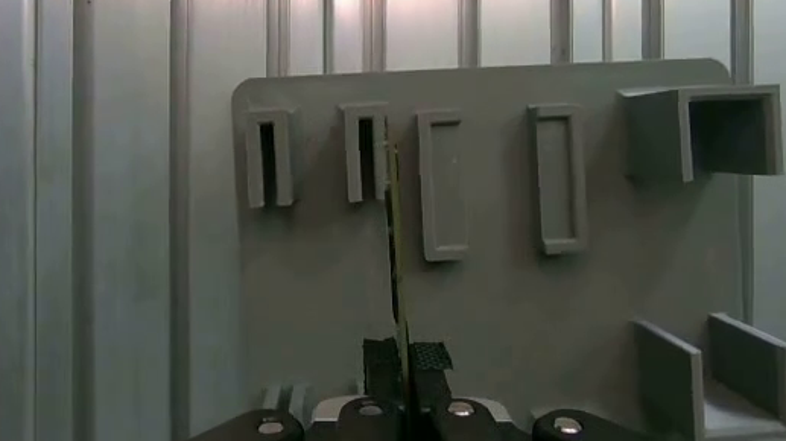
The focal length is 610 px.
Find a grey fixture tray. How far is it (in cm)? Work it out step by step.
Pixel: (570, 209)
Edges: (242, 270), (739, 250)
Size in the image = √((739 - 242)² + (270 - 250)²) = 497 px
Actual size ≈ 20.6 cm
Distance from the camera = focal length × actual size / size in the image = 610 × 20.6 / 497 = 25.3 cm
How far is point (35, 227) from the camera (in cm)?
24.5
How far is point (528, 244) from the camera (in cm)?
24.5
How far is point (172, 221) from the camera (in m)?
0.247
